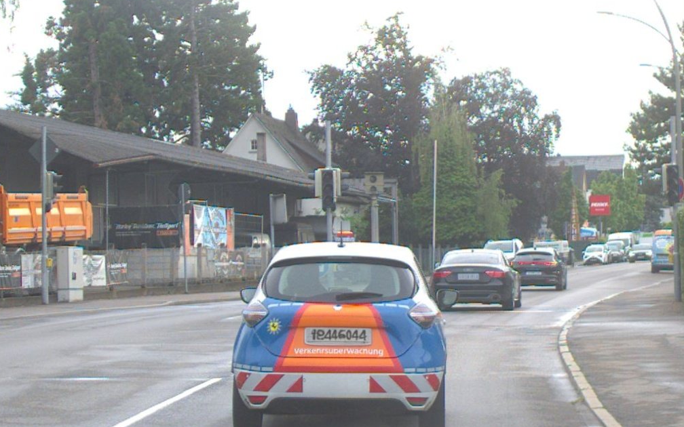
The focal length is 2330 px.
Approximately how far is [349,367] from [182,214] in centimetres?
5639

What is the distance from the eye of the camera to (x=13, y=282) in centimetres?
5683

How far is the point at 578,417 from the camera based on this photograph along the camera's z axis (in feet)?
65.1

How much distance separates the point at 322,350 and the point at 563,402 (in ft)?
14.8

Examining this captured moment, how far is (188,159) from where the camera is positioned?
77.6 m

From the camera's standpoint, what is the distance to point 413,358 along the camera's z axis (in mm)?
17595

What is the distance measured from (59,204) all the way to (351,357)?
42.9m

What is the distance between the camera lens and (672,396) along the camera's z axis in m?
21.5

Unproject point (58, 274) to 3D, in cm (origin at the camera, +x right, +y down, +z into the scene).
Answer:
(-687, 148, 5607)

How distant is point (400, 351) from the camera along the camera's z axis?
17586mm

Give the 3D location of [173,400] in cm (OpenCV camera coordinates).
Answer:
(-155, 172, 2135)

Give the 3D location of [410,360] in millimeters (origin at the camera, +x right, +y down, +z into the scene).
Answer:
(517, 1097, 17519)

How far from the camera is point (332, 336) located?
17.6 metres

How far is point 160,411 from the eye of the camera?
65.7ft

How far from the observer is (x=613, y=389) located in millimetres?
22912

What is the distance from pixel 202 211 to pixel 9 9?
2273 centimetres

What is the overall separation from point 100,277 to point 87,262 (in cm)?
97
